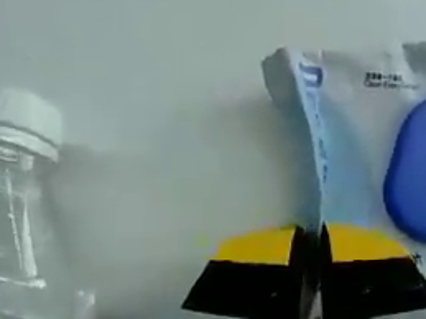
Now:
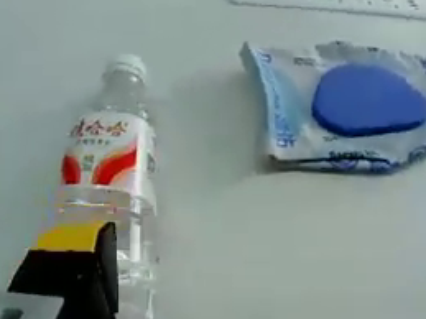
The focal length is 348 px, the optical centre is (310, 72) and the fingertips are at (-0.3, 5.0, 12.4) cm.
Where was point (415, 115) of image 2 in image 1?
out of view
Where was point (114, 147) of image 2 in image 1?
out of view
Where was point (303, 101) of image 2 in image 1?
[371, 169]
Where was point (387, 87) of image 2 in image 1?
out of view
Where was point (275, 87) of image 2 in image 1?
[324, 141]
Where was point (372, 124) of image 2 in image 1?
out of view
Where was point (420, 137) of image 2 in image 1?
out of view
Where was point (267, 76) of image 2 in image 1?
[314, 117]
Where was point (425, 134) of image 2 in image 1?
out of view
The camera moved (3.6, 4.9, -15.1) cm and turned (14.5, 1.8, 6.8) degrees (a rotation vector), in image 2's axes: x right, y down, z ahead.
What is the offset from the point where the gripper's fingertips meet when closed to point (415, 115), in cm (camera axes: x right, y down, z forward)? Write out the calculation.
In image 1: out of view, so can't triangulate
Estimated depth ≈ 29.0 cm
Right of the camera ≈ 9.0 cm
Down from the camera ≈ 3.8 cm
From the fingertips = (right, down, depth) − fingertips = (9.0, 3.8, 29.0) − (-0.3, 5.0, 12.4) = (9.3, -1.2, 16.6) cm
Between the fingers? no
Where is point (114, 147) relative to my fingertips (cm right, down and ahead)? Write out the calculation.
In image 1: out of view, so can't triangulate
Estimated depth ≈ 15.1 cm
Right of the camera ≈ -9.8 cm
Down from the camera ≈ 3.8 cm
From the fingertips = (right, down, depth) − fingertips = (-9.8, 3.8, 15.1) − (-0.3, 5.0, 12.4) = (-9.5, -1.2, 2.7) cm
Between the fingers? no
